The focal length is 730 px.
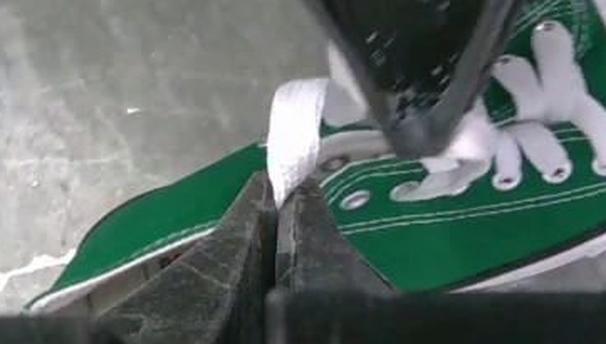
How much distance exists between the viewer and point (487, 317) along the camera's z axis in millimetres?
34

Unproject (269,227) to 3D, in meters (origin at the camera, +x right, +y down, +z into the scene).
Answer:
(-0.005, 0.008, 0.115)

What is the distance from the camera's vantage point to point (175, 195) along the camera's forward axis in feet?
0.797

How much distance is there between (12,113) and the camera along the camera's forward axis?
0.294 m

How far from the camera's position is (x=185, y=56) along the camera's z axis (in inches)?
11.38

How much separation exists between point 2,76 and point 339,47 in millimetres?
194

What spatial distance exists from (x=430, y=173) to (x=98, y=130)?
139 mm

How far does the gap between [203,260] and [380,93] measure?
0.226ft

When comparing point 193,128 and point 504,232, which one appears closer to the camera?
point 504,232

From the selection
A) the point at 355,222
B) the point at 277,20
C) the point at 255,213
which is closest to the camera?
the point at 255,213

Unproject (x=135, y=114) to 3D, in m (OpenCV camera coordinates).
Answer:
(-0.067, -0.023, 0.290)

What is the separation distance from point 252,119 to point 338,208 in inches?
3.00

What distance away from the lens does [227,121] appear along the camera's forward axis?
28.6 centimetres

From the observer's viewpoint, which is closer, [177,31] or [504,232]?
[504,232]

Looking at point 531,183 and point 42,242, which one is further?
point 42,242

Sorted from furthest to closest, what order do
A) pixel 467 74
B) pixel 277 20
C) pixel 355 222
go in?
pixel 277 20
pixel 355 222
pixel 467 74

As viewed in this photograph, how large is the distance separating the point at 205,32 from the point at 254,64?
2.4 centimetres

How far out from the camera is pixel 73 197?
0.290 metres

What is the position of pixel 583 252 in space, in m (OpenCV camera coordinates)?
(0.096, 0.027, 0.252)

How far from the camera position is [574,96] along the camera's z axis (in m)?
0.229

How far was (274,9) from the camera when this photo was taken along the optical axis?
11.29 inches

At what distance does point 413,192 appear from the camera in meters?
0.226
